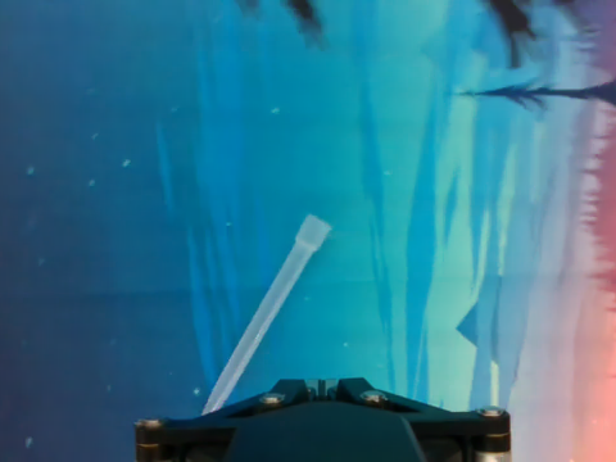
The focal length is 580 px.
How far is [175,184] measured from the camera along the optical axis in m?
0.318

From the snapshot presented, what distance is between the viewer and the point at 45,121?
12.26 inches

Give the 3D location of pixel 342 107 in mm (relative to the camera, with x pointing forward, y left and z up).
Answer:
(317, -19, 68)

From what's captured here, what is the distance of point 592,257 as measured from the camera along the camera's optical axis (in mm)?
333

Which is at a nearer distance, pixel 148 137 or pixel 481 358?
pixel 148 137

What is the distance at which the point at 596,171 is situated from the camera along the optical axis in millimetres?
328

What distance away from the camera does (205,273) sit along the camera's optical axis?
0.324 metres

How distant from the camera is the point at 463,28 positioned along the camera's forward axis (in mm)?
315

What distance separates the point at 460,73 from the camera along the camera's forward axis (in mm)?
318

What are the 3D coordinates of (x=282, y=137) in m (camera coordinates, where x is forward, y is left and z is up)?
(0.318, 0.014, 0.051)

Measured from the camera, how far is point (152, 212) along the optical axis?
31.9cm

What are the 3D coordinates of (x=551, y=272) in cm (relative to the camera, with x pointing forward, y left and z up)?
(33.3, -14.1, -2.4)

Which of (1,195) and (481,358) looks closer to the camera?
(1,195)

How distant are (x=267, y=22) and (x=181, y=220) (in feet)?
0.378

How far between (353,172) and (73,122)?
15.1 centimetres

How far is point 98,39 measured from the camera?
307 mm

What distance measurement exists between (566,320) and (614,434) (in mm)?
79

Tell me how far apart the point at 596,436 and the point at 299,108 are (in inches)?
10.38

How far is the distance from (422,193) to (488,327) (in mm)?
89

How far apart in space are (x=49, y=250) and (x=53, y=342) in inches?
2.00
